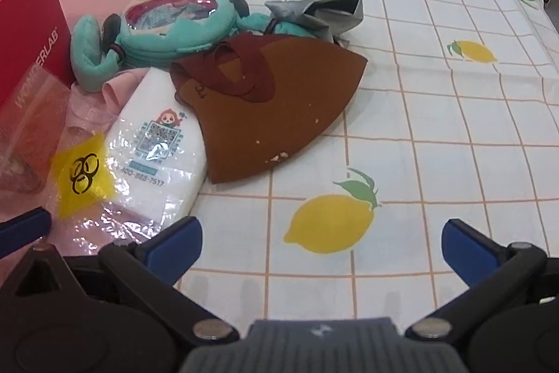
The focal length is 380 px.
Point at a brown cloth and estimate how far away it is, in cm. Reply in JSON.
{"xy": [261, 96], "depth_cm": 24.8}
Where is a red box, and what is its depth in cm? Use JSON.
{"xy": [20, 34], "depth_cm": 16.1}
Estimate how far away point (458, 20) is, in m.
0.364
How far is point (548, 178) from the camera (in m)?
0.265
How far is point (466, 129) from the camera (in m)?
0.280
